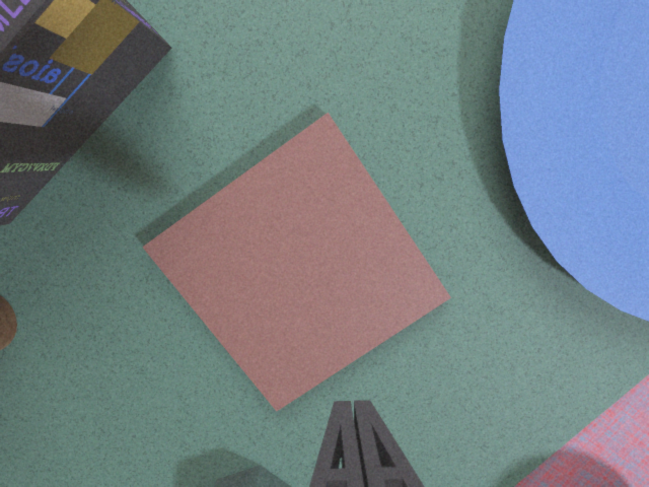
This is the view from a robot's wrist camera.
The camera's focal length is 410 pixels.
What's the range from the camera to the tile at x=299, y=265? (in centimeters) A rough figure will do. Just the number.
17
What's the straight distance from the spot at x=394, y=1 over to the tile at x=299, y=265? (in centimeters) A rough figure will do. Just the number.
11
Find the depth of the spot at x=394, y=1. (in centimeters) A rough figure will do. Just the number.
15
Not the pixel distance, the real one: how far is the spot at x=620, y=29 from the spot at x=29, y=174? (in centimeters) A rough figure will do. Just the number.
22
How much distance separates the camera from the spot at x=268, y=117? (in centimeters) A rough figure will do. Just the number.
16
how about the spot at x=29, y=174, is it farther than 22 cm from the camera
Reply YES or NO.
NO
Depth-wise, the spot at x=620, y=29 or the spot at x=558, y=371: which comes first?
spot at x=620, y=29
